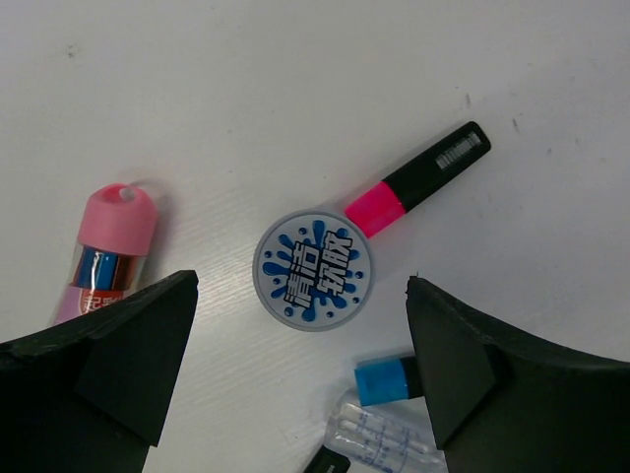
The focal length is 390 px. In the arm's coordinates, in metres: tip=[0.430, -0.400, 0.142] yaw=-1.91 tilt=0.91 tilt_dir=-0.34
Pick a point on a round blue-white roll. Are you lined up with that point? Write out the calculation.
Round blue-white roll: at (313, 271)
Where the gripper would land if it went straight down: (302, 275)
Offset right in the image ~ 0.006 m
Offset up in the image ~ 0.002 m
Image right, in the arm's axes = (cos(yaw), sin(yaw)) = (cos(-1.91), sin(-1.91)) = (-0.333, -0.943)
Image up, in the arm's axes = (-sin(yaw), cos(yaw)) = (0.943, -0.333)
Move = offset right * image right + offset up * image up = 0.006 * (-0.333, -0.943) + 0.002 * (0.943, -0.333) = (0.000, -0.006) m
New position = tip + move = (0.430, -0.400) + (0.000, -0.006) = (0.430, -0.406) m
Distance to move = sqrt(0.000**2 + (-0.006)**2) = 0.006 m
Lined up (within 0.02 m)? 0.006 < 0.02, so yes
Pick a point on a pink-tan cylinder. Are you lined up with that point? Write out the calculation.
Pink-tan cylinder: at (106, 254)
Where the gripper would land if it went straight down: (302, 275)
Offset right in the image ~ -0.120 m
Offset up in the image ~ 0.009 m
Image right, in the arm's axes = (cos(yaw), sin(yaw)) = (cos(-1.91), sin(-1.91)) = (-0.333, -0.943)
Image up, in the arm's axes = (-sin(yaw), cos(yaw)) = (0.943, -0.333)
Move = offset right * image right + offset up * image up = -0.120 * (-0.333, -0.943) + 0.009 * (0.943, -0.333) = (0.048, 0.110) m
New position = tip + move = (0.430, -0.400) + (0.048, 0.110) = (0.478, -0.290) m
Distance to move = sqrt(0.048**2 + 0.110**2) = 0.120 m
Lined up (within 0.02 m)? 0.120 >= 0.02, so no
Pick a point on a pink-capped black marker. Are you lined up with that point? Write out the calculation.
Pink-capped black marker: at (418, 179)
Where the gripper would land if it went straight down: (302, 275)
Offset right in the image ~ 0.072 m
Offset up in the image ~ 0.059 m
Image right, in the arm's axes = (cos(yaw), sin(yaw)) = (cos(-1.91), sin(-1.91)) = (-0.333, -0.943)
Image up, in the arm's axes = (-sin(yaw), cos(yaw)) = (0.943, -0.333)
Move = offset right * image right + offset up * image up = 0.072 * (-0.333, -0.943) + 0.059 * (0.943, -0.333) = (0.032, -0.088) m
New position = tip + move = (0.430, -0.400) + (0.032, -0.088) = (0.462, -0.488) m
Distance to move = sqrt(0.032**2 + (-0.088)**2) = 0.094 m
Lined up (within 0.02 m)? 0.094 >= 0.02, so no
